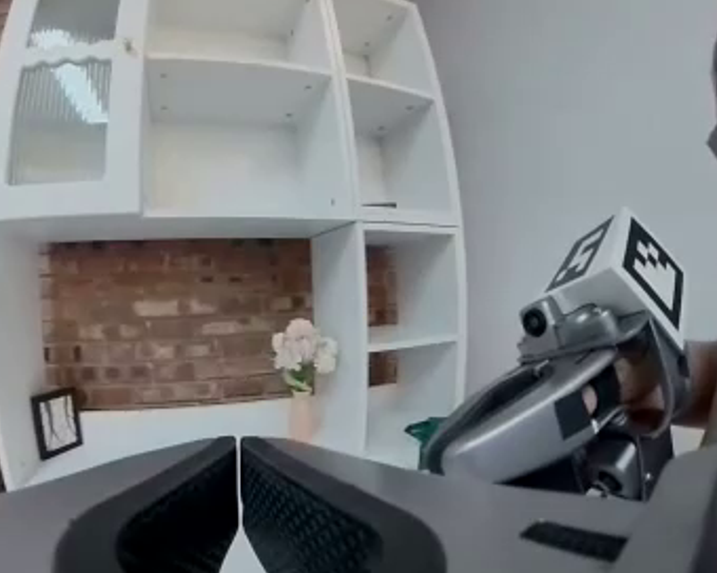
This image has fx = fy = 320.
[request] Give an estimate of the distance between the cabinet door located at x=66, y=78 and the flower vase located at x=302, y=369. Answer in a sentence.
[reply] Taking depth into account, the cabinet door located at x=66, y=78 and the flower vase located at x=302, y=369 are 743 mm apart.
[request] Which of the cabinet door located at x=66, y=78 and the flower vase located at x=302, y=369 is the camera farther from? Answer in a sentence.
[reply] Comparing the flower vase located at x=302, y=369 and the cabinet door located at x=66, y=78, the more distant object is the flower vase.
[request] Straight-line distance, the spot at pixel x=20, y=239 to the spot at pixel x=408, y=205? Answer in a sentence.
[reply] A string stretched from the spot at pixel x=20, y=239 to the spot at pixel x=408, y=205 would measure 938 mm.
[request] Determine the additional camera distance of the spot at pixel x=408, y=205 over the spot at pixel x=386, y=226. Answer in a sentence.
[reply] The camera's distance to the spot at pixel x=408, y=205 is greater than its distance to the spot at pixel x=386, y=226 by 214 mm.
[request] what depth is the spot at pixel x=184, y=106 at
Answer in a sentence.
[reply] The distance from the camera to the spot at pixel x=184, y=106 is 597 mm.
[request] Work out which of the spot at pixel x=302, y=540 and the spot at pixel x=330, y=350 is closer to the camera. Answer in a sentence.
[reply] Between the spot at pixel x=330, y=350 and the spot at pixel x=302, y=540, the nearer to the camera turns out to be the spot at pixel x=302, y=540.
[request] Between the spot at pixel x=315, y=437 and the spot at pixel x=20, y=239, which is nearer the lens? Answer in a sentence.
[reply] Measured from the camera, the closer of the spot at pixel x=20, y=239 and the spot at pixel x=315, y=437 is the spot at pixel x=20, y=239.
